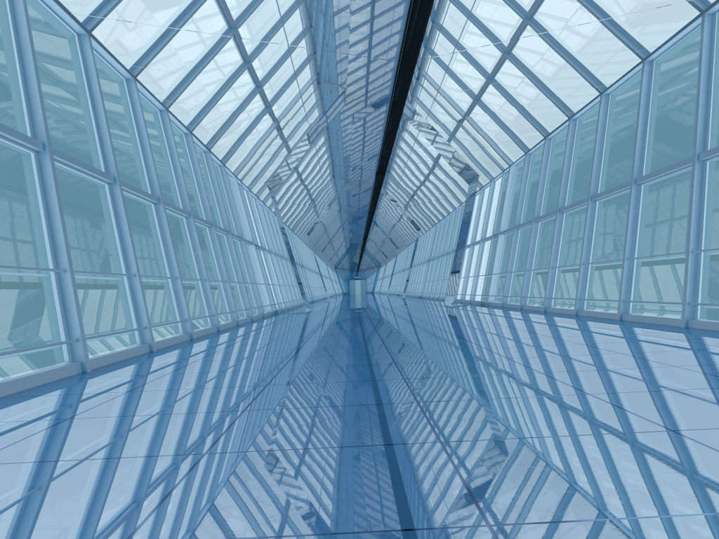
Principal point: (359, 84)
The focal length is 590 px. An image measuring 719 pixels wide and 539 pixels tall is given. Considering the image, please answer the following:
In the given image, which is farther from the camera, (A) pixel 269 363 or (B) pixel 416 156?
(B) pixel 416 156

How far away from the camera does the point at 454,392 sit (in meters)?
3.73

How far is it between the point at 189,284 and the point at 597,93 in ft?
58.4

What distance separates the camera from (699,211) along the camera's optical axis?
8194mm

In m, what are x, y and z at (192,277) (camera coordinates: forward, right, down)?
(23.90, -6.73, 7.77)

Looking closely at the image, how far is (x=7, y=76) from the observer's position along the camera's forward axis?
3678 centimetres

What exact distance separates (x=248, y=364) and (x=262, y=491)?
13.1ft

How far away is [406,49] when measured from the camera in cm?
802

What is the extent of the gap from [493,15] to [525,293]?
1061 centimetres

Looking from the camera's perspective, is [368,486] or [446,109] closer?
[368,486]

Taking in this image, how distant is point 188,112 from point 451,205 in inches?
742

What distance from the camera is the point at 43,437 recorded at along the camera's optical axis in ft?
9.76

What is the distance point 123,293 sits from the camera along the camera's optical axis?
24.5m

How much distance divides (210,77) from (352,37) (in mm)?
3539

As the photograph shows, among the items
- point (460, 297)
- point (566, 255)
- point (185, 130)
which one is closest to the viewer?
point (185, 130)

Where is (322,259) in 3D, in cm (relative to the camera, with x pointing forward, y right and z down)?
(5662, -351, 1667)

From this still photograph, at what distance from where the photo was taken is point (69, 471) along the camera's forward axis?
235cm

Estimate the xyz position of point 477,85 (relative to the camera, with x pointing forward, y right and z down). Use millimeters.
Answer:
(9999, 1990, 16)

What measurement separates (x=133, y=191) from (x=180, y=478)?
7244mm

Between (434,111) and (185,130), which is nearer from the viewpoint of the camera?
(434,111)

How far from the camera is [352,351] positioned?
653 centimetres

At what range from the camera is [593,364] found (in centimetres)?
470

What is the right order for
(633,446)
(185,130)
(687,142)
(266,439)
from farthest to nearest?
(687,142) > (185,130) > (266,439) > (633,446)
